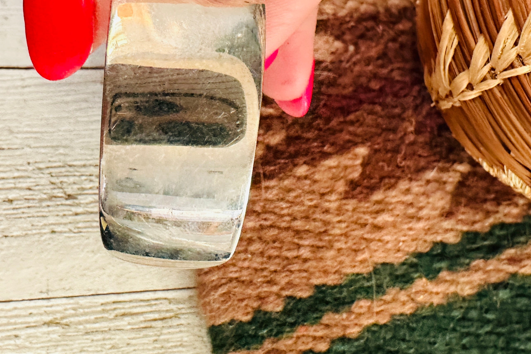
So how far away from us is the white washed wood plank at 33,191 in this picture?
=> 28.3 cm
